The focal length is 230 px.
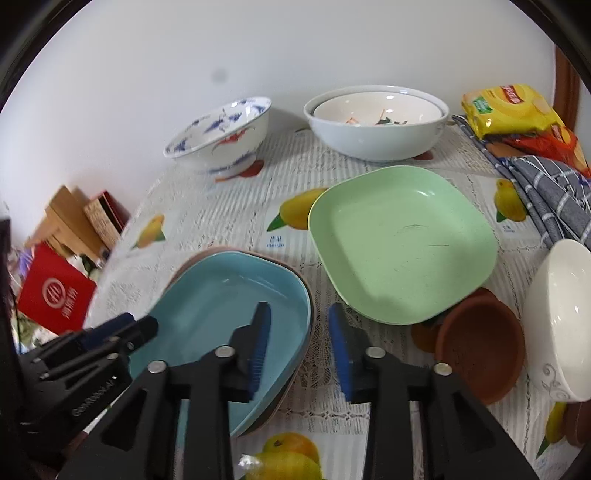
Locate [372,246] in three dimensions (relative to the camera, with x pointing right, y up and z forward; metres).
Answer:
(0.064, 0.005, 0.193)

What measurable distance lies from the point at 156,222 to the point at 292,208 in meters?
0.233

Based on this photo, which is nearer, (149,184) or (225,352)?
(225,352)

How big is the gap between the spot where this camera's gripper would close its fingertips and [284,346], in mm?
43

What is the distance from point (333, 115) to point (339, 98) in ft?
0.128

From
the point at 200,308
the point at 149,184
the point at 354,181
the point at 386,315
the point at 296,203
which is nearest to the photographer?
the point at 386,315

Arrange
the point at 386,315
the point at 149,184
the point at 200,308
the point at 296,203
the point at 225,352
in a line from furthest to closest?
the point at 149,184
the point at 296,203
the point at 200,308
the point at 386,315
the point at 225,352

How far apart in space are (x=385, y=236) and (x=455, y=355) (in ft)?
0.393

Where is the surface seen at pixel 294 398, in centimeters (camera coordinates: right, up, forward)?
(-0.4, -10.2, 13.6)

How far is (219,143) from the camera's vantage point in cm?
24.3

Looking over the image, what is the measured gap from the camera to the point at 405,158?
0.760 feet

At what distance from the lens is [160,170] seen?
1.538ft

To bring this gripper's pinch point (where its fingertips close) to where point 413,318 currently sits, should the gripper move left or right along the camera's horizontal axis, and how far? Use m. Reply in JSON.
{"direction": "right", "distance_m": 0.076}

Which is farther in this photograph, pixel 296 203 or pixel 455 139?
pixel 455 139

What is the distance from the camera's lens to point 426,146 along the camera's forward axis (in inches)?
8.34

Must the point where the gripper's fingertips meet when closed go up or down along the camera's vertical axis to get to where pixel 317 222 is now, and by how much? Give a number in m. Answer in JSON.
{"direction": "up", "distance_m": 0.061}

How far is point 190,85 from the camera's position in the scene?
31.5 centimetres

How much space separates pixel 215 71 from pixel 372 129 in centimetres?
32.4

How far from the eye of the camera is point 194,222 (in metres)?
0.278

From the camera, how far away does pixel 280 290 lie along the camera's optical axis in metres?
0.173

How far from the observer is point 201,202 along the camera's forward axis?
30.3 cm

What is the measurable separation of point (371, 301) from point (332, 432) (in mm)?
102

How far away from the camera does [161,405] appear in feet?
0.163

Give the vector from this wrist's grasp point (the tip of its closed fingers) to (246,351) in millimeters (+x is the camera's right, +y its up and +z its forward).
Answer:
(-22, -2, -49)

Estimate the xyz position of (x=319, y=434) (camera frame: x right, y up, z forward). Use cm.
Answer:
(1.3, -12.2, 11.6)

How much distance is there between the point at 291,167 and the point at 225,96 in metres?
0.223

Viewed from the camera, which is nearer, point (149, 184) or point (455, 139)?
point (455, 139)
